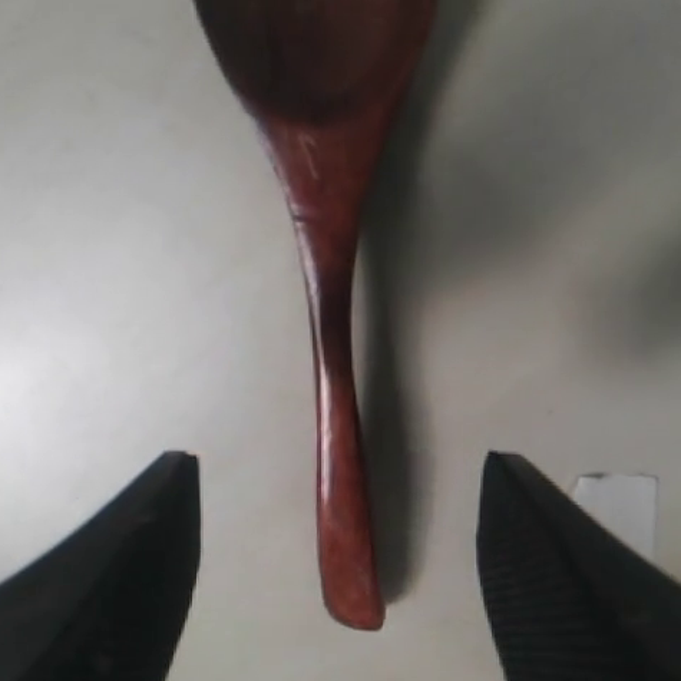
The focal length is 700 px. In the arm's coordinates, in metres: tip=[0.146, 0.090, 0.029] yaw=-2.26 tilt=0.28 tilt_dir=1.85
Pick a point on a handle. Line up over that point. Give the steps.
Handle: at (353, 598)
Going straight down, the gripper lands at: (365, 399)
Error right in the image ~ 0.001 m
Error up in the image ~ -0.055 m
Image right, in the arm's axes = (cos(yaw), sin(yaw)) = (cos(-2.26), sin(-2.26)) = (-0.636, -0.772)
Image up, in the arm's axes = (-sin(yaw), cos(yaw)) = (0.772, -0.636)
Move = error right * image right + error up * image up = 0.001 * (-0.636, -0.772) + (-0.055) * (0.772, -0.636) = (-0.043, 0.034) m
Goal = tip + move = (0.146, 0.090) + (-0.043, 0.034) = (0.103, 0.124) m
Distance to move = sqrt((-0.043)**2 + 0.034**2) = 0.055 m
Lined up before the move (within 0.02 m)? 0.055 >= 0.02, so no
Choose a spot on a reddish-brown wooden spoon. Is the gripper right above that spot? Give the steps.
Reddish-brown wooden spoon: at (317, 68)
Going straight down, the gripper lands at: (365, 399)
Error right in the image ~ -0.010 m
Error up in the image ~ 0.064 m
Image right, in the arm's axes = (cos(yaw), sin(yaw)) = (cos(-2.26), sin(-2.26)) = (-0.636, -0.772)
Image up, in the arm's axes = (-sin(yaw), cos(yaw)) = (0.772, -0.636)
Move = error right * image right + error up * image up = -0.010 * (-0.636, -0.772) + 0.064 * (0.772, -0.636) = (0.056, -0.033) m
Goal = tip + move = (0.146, 0.090) + (0.056, -0.033) = (0.202, 0.057) m
Distance to move = sqrt(0.056**2 + (-0.033)**2) = 0.065 m
Lined up (within 0.02 m)? 0.065 >= 0.02, so no
